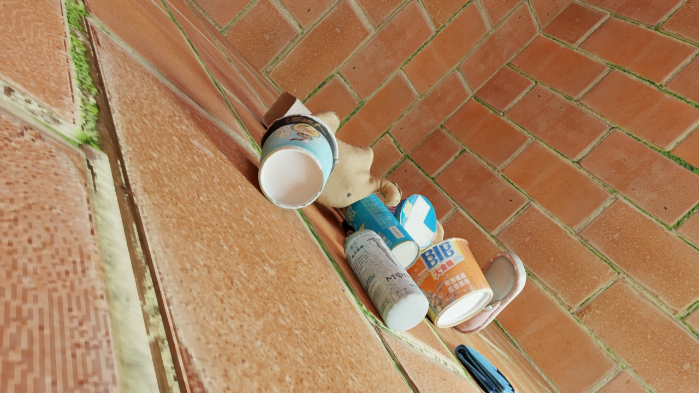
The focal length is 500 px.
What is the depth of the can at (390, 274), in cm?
64.8
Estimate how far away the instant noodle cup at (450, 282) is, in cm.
93.6
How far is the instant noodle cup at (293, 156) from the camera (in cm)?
63.9
